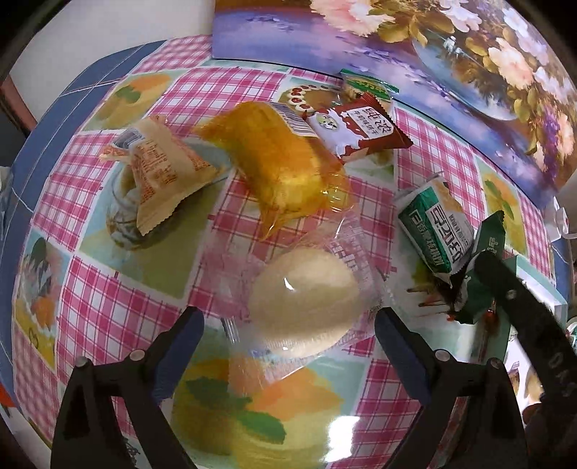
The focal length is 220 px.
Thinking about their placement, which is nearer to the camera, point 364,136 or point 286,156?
point 286,156

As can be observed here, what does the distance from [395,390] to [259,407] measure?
9.4 centimetres

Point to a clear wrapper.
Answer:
(305, 297)

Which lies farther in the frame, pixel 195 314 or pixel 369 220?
pixel 369 220

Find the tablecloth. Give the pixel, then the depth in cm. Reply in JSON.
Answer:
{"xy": [108, 307], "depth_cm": 11.7}

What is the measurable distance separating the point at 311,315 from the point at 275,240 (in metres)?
0.054

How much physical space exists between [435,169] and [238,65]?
0.251 metres

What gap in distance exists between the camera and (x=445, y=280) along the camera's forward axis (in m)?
0.125

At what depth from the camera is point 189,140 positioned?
157 millimetres

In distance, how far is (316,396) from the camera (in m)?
0.116

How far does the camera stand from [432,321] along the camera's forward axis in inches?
5.27

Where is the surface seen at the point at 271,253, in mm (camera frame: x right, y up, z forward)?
(-10, -3, 138)

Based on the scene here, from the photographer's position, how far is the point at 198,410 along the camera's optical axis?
106 millimetres

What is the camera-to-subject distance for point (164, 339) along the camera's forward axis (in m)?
0.075

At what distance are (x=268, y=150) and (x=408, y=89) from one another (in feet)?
0.689

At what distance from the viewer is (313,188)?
0.120 meters

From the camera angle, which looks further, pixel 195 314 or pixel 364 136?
pixel 364 136

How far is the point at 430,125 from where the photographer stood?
194mm

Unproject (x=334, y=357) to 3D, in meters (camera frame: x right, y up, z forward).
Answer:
(0.029, -0.068, 0.124)
